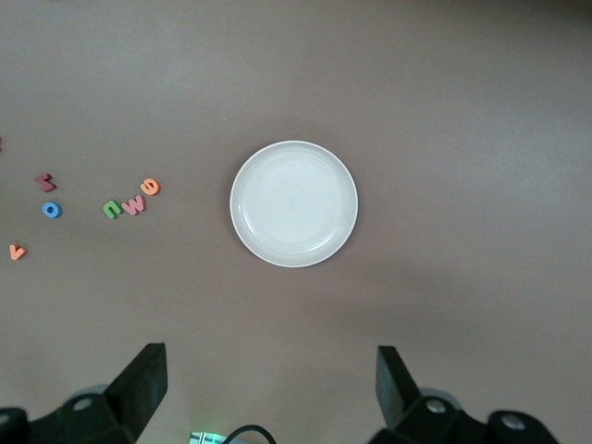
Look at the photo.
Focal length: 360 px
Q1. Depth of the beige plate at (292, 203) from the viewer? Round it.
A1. About 57 centimeters.

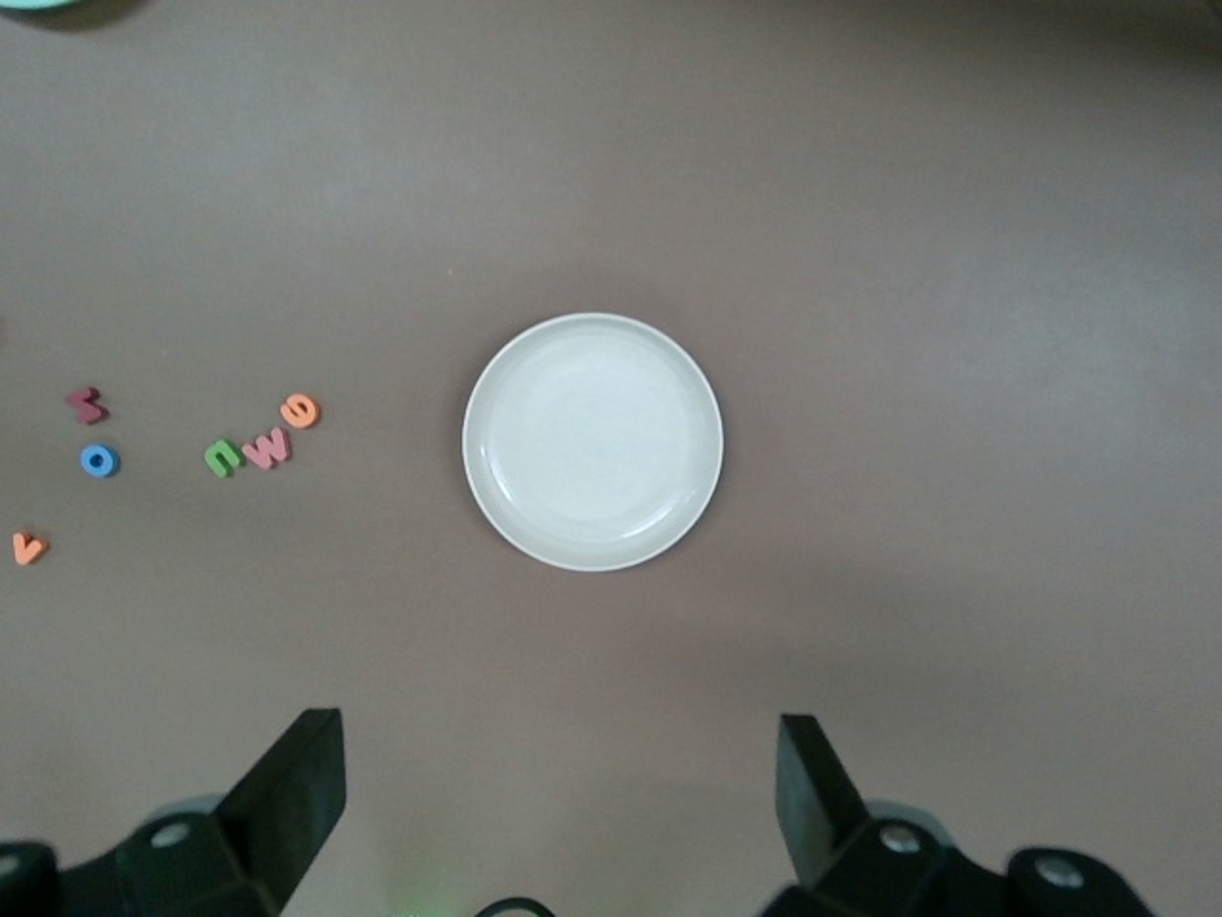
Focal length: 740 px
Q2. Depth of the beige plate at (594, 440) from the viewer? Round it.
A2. About 58 centimeters.

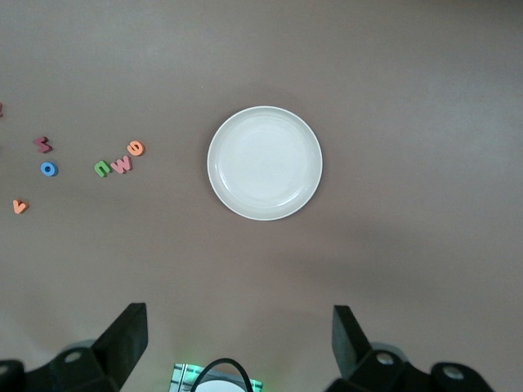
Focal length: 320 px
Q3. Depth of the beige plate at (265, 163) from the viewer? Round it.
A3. About 56 centimeters.

